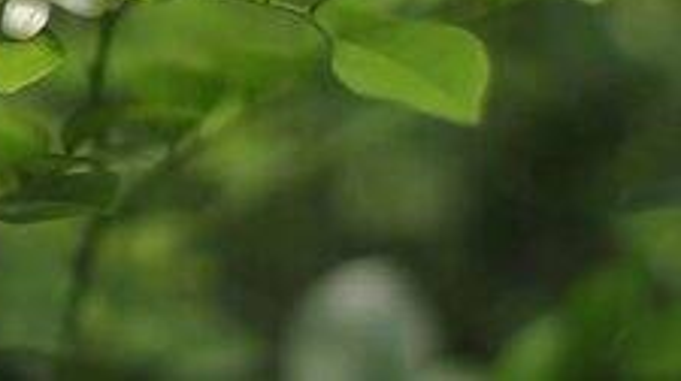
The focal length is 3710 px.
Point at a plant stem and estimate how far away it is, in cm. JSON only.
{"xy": [95, 219], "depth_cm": 63.1}
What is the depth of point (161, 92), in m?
0.637
